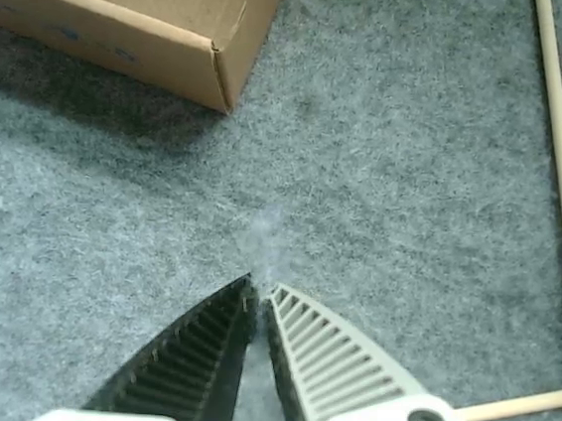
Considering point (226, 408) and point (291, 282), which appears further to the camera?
point (291, 282)

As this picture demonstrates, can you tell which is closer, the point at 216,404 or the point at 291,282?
the point at 216,404

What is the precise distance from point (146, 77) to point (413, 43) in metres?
0.114

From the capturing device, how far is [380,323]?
6.89 inches

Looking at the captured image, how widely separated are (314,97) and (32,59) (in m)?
0.121

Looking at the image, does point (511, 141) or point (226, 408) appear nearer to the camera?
point (226, 408)

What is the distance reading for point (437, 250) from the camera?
18.0 centimetres

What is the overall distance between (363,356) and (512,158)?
0.428 feet

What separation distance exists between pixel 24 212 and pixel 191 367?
0.125 metres

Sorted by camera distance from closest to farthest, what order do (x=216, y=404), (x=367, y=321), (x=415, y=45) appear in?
(x=216, y=404)
(x=367, y=321)
(x=415, y=45)

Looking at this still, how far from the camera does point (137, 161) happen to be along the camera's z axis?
185 mm

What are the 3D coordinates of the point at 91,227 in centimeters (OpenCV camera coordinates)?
(-7.6, 0.7, 18.0)

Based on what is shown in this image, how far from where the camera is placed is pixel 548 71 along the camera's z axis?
191 mm

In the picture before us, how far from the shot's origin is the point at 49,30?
173 millimetres

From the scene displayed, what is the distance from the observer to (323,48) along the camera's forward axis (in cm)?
19.5

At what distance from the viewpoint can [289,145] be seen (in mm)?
187

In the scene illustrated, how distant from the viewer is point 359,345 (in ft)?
0.331

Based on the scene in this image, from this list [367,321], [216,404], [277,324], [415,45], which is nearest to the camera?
[216,404]

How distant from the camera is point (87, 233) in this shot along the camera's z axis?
180 millimetres

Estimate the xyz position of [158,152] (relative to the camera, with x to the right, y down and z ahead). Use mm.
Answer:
(-51, -24, 186)

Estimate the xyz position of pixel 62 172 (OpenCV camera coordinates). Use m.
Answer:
(-0.089, -0.016, 0.184)

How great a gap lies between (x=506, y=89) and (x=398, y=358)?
0.121 meters

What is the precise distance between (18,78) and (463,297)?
20.4cm
